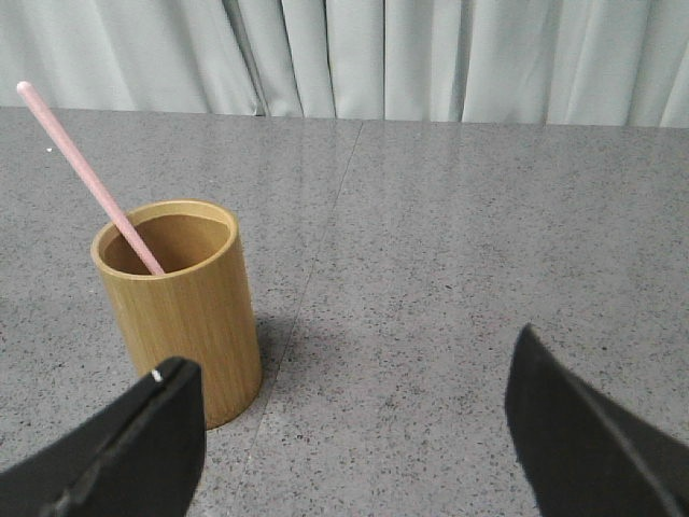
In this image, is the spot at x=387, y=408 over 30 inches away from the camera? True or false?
False.
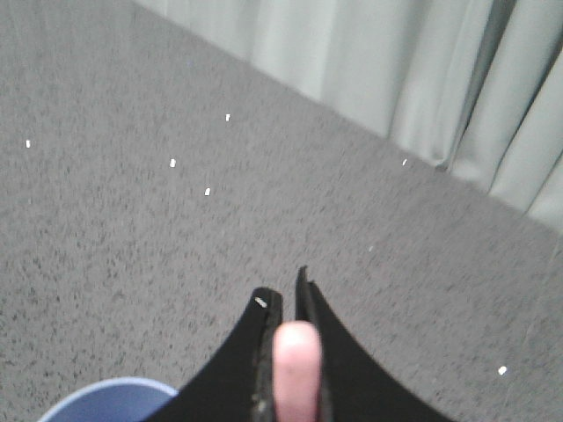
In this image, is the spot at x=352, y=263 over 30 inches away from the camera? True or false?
False.
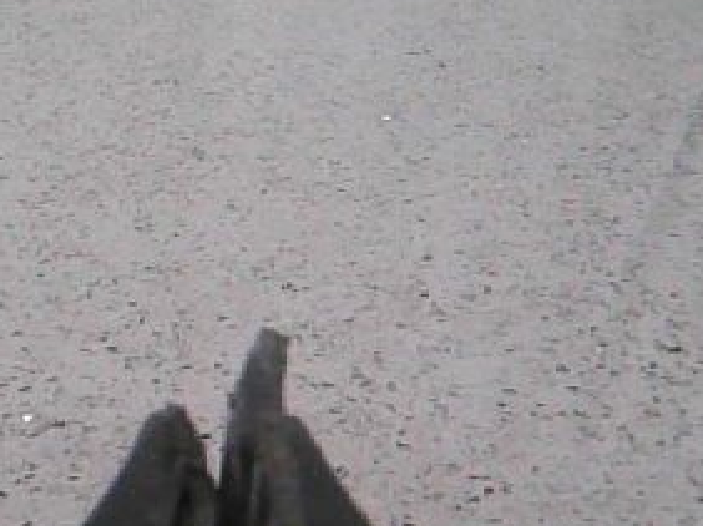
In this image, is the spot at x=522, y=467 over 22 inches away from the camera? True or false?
False.
